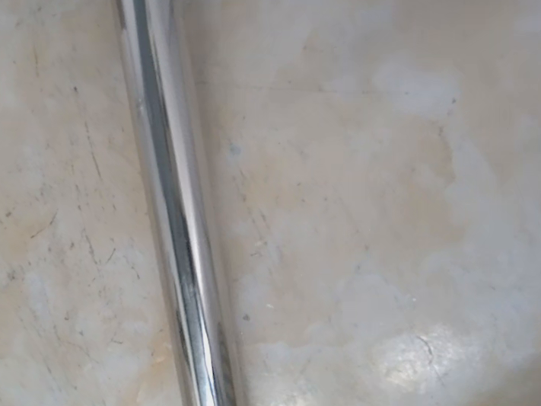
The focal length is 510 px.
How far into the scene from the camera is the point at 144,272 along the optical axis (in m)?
0.189

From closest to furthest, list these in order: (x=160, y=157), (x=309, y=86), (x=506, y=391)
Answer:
(x=160, y=157), (x=309, y=86), (x=506, y=391)

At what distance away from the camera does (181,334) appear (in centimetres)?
17.0

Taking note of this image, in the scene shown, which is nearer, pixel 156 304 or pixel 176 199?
pixel 176 199

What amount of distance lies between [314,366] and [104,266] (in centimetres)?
8.5

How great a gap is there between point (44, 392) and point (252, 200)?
11.6 centimetres

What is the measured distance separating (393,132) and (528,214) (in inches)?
1.88

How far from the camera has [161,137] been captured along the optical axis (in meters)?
0.156

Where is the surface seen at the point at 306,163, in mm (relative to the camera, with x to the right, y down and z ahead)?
(10, -12, 183)

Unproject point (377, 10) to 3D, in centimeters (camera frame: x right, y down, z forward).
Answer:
(3.1, -5.6, 17.5)

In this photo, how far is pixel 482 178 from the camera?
185mm

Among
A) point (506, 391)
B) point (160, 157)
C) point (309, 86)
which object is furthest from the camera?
point (506, 391)

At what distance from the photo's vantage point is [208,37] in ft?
0.571

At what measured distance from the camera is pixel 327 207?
7.32 inches

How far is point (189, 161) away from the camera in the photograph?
159 mm

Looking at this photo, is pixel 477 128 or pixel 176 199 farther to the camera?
pixel 477 128

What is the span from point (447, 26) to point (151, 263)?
121mm

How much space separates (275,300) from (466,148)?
0.252 feet

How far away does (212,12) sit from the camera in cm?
17.3

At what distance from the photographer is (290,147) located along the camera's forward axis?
18.2 cm

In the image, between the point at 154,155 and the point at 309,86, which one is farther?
the point at 309,86

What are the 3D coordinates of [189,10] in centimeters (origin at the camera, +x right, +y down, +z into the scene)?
(-2.8, -6.0, 17.2)

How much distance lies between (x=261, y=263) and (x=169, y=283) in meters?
0.037
